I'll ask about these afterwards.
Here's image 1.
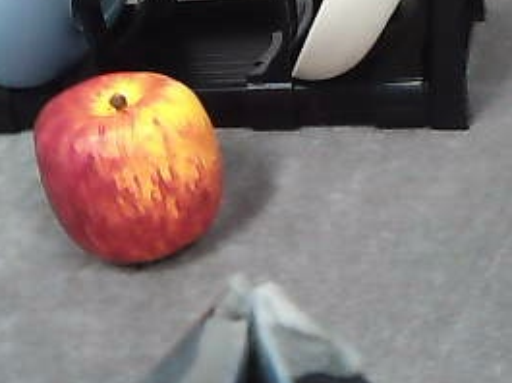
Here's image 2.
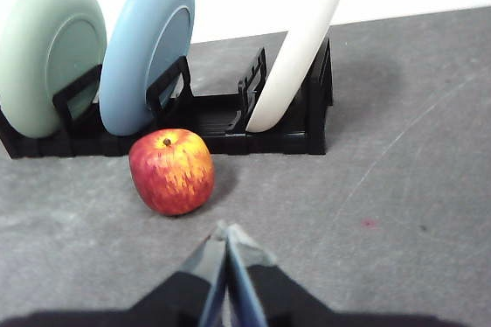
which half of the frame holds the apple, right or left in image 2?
left

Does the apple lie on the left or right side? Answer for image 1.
left

